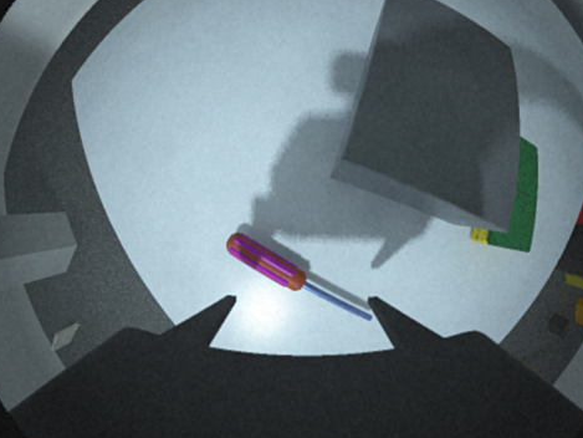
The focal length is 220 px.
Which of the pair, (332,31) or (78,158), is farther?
(78,158)

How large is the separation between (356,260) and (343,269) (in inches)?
0.43

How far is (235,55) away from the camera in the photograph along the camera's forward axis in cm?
14.9

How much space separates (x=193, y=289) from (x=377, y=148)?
167 mm

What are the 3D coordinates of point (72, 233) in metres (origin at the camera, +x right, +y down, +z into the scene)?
(-1.864, 0.143, 1.220)

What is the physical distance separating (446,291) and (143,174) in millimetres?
279

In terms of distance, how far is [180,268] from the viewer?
0.164 metres

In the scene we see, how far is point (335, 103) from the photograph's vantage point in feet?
0.474

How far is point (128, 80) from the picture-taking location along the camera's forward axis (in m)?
0.161

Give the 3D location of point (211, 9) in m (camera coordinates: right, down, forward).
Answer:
(-0.088, -0.220, 0.147)

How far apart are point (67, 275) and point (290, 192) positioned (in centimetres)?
247.5

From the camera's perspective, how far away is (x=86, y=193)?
1.178m

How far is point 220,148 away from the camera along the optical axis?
0.155 metres

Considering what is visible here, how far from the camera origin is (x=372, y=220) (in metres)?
0.148

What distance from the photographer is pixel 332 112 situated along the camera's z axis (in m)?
0.145

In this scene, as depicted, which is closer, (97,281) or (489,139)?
(489,139)

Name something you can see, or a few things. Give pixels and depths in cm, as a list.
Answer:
- screwdriver (281, 270): 14.0 cm
- box (435, 116): 8.1 cm

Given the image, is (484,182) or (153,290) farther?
(153,290)
